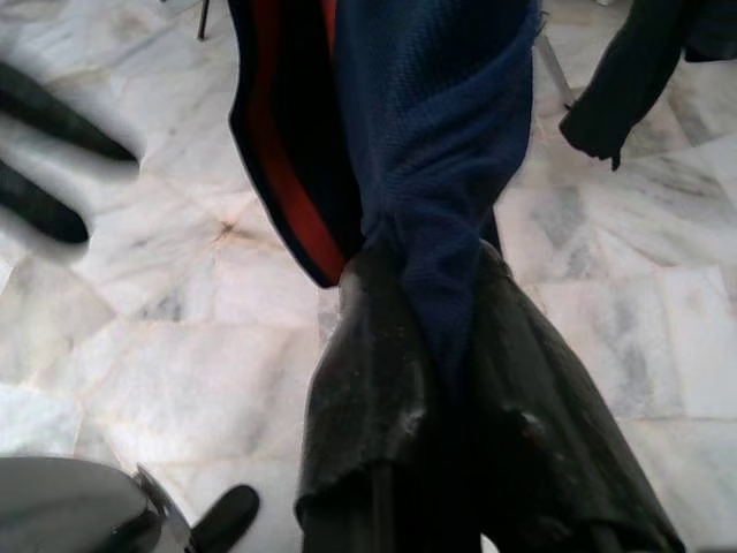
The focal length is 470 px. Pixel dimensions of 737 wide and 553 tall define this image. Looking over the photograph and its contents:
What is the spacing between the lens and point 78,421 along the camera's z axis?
883mm

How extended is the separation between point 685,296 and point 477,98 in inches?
40.22

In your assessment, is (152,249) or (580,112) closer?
(580,112)

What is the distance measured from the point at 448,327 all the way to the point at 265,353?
0.898 m

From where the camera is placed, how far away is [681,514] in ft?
2.318

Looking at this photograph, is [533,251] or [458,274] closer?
[458,274]

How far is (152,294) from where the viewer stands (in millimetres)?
1028

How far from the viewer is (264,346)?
928 millimetres

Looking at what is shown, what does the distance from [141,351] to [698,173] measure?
1.286 metres

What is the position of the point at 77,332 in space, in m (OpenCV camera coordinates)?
(-0.630, 0.127, 0.995)

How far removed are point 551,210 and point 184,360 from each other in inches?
33.28

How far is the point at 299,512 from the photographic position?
60 millimetres

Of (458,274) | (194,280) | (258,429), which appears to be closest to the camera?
(458,274)

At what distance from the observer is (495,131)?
0.070 meters

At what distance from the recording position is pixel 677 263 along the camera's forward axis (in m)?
0.934

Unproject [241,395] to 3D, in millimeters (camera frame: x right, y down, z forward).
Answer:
(-243, 230, 874)

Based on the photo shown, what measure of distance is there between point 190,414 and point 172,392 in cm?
6.4

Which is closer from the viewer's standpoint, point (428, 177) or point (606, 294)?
point (428, 177)

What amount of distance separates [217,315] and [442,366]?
984 millimetres

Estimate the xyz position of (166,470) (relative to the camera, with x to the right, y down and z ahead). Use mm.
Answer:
(-358, 346, 811)

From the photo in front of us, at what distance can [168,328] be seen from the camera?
974 millimetres

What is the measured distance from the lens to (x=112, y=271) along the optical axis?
1078mm

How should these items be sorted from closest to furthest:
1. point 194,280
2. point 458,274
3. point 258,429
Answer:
point 458,274 → point 258,429 → point 194,280
